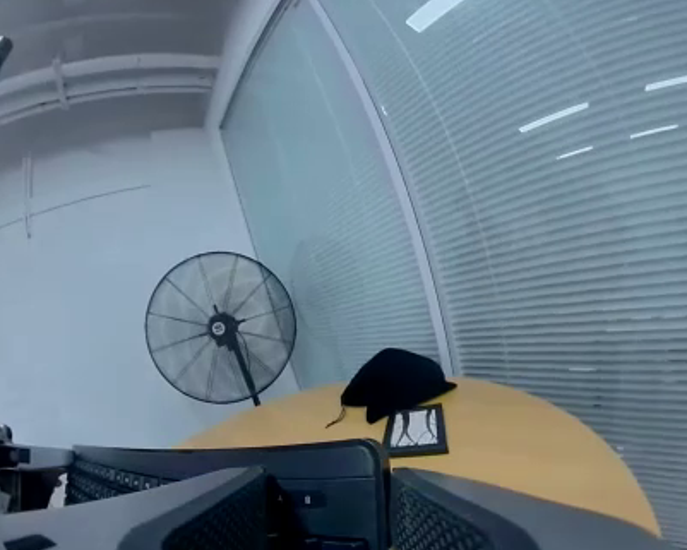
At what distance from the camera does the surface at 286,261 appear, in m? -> 1.315
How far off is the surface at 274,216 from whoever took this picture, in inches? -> 51.7
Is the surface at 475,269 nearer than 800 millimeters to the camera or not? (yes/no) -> Yes.
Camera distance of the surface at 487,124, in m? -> 0.541
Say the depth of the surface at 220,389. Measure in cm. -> 115.2
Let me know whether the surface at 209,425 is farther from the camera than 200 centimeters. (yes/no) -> No.
